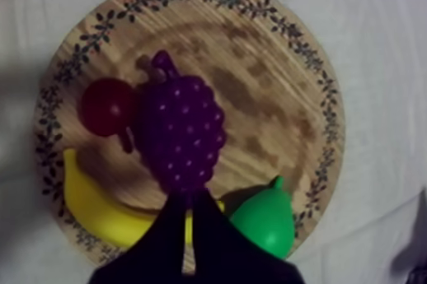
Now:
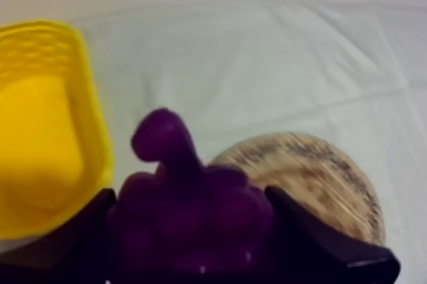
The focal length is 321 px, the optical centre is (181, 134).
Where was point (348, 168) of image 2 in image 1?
[297, 35]
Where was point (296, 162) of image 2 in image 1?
[218, 15]
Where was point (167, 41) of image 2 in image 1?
out of view
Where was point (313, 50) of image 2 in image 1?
out of view
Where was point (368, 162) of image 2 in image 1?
[328, 35]
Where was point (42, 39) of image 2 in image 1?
out of view
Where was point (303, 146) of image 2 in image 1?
out of view
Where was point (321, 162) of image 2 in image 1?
[257, 21]
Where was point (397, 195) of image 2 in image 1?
[367, 88]
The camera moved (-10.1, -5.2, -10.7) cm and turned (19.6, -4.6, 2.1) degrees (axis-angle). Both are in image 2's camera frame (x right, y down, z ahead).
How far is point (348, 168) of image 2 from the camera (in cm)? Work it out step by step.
In image 1: (297, 35)
Lens distortion: too large to triangulate
Depth by eye: about 42.9 cm
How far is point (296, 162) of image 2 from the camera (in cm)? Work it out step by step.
In image 1: (218, 15)
Lens distortion: too large to triangulate
Depth by eye: about 42.5 cm
